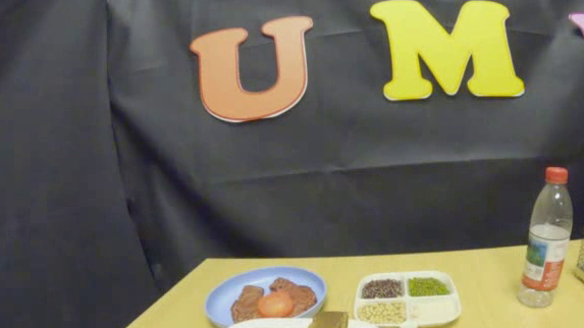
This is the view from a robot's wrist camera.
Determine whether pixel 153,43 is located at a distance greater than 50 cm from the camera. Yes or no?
Yes.

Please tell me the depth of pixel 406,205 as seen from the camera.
72.3 cm, roughly.

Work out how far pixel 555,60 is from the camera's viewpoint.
Close to 61.5 cm.

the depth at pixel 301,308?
Looks like 43.9 cm.

